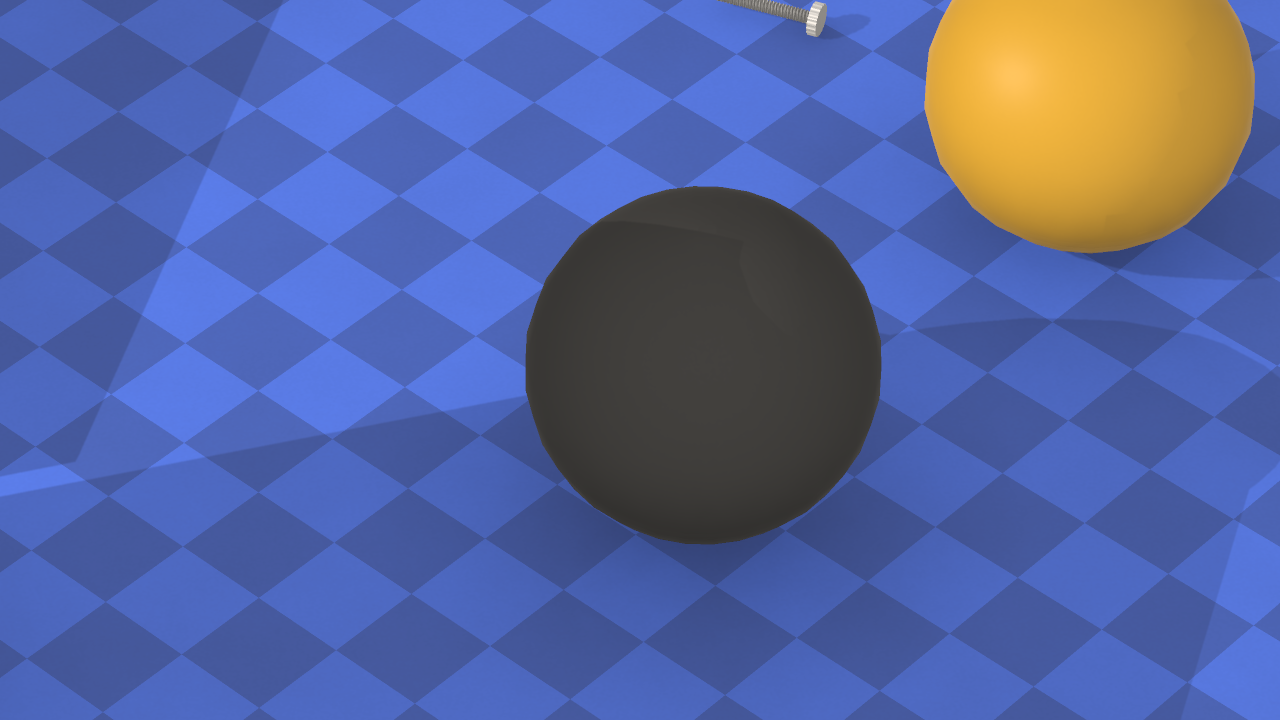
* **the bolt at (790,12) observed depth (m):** 1.161
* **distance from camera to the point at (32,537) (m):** 1.048
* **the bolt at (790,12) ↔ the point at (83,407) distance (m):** 0.183
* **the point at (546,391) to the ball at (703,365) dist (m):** 0.034
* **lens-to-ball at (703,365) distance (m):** 1.004
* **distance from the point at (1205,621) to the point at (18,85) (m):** 0.279
